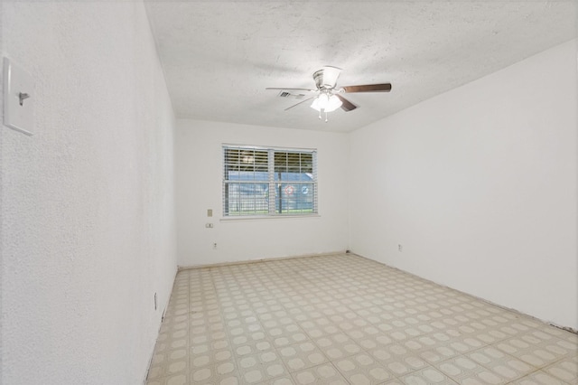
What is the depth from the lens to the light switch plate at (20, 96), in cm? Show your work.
Edge pixels: (3, 57), (32, 134)
Physical size across the line of sight ~ 15.2 cm
Size in pixels = sqrt((32 - 3)**2 + (134 - 57)**2) = 82 px
Focal length ~ 260 px
Distance = focal length * physical size / size in pixels = 260 * 15.2 / 82 = 48.2 cm
